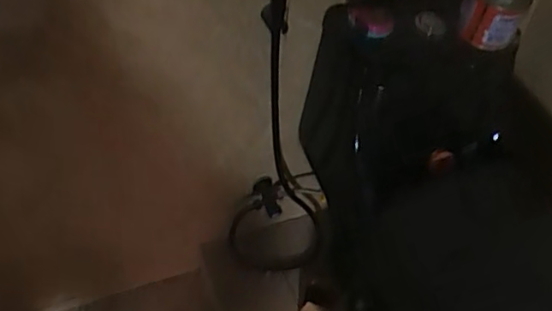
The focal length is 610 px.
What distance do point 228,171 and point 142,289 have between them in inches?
14.69

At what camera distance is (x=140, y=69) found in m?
1.135

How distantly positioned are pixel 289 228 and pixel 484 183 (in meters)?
0.472

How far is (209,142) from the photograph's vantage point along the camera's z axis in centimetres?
127.1

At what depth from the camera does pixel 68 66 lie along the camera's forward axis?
1.224 metres

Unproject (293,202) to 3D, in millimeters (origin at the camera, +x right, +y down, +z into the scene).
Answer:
(41, 112, 1458)

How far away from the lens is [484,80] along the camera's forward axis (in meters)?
1.141

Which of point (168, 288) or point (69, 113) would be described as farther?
point (168, 288)

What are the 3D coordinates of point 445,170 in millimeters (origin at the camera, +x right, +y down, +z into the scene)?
(359, 31, 1297)

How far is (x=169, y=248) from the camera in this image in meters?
1.451

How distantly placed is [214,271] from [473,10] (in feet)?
2.757

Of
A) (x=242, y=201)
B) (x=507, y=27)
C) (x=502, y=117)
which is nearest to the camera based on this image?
(x=507, y=27)

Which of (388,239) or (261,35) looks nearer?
(261,35)

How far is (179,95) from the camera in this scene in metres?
1.173

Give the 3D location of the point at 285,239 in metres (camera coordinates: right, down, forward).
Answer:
(0.023, 0.209, 1.528)

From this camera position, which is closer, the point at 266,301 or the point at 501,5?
the point at 501,5

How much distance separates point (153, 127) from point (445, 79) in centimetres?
57.8

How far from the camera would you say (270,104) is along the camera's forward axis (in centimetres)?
119.7

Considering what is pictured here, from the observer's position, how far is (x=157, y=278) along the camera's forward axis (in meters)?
1.471

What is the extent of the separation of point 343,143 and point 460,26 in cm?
33.1

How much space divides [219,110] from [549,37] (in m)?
0.861

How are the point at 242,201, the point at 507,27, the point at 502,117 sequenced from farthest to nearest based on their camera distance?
the point at 242,201
the point at 502,117
the point at 507,27

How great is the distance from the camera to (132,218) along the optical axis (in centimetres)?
139.6
